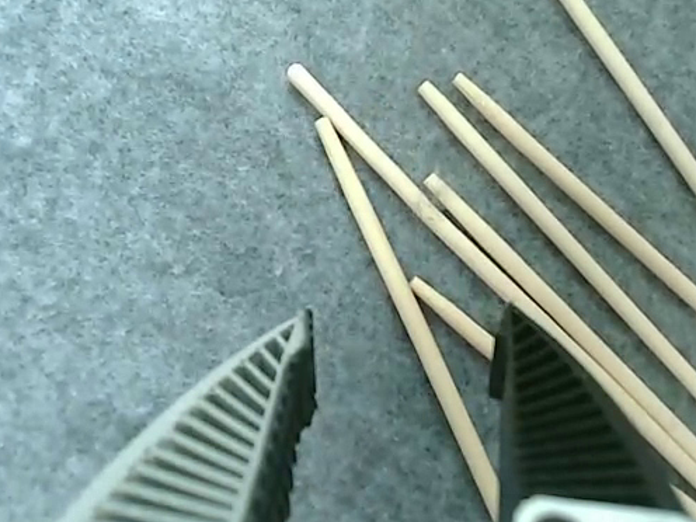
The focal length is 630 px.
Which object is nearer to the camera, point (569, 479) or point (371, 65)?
point (569, 479)

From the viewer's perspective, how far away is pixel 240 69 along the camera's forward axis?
181 mm

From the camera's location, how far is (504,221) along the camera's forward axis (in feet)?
0.607

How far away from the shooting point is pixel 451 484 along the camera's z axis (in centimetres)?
17.3

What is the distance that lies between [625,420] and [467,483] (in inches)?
3.42

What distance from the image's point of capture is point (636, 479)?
8.4 centimetres

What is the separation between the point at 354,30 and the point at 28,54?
0.089 metres

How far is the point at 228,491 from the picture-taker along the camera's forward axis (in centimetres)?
8.7

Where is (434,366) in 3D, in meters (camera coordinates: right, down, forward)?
(0.024, 0.029, 0.173)

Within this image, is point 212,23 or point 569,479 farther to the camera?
point 212,23

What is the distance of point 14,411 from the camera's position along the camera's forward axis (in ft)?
0.539

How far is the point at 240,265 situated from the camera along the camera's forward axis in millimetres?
174

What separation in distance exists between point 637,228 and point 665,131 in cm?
3.1

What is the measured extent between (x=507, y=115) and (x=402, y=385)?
0.277 feet

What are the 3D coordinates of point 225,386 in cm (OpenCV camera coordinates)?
(-2.0, 2.1, 10.7)

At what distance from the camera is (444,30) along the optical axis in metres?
0.191

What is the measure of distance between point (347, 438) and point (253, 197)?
71 millimetres

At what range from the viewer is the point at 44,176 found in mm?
172

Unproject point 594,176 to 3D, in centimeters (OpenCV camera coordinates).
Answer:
(7.5, -2.6, 19.0)

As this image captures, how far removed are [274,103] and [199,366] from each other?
7.6 centimetres

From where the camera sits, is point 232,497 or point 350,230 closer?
point 232,497
